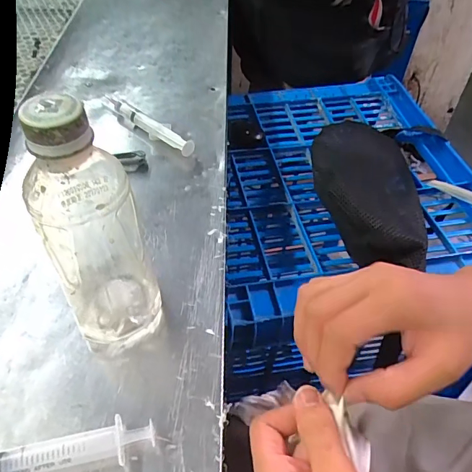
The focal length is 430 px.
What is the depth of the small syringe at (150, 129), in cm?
47.9
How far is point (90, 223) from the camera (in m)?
0.23
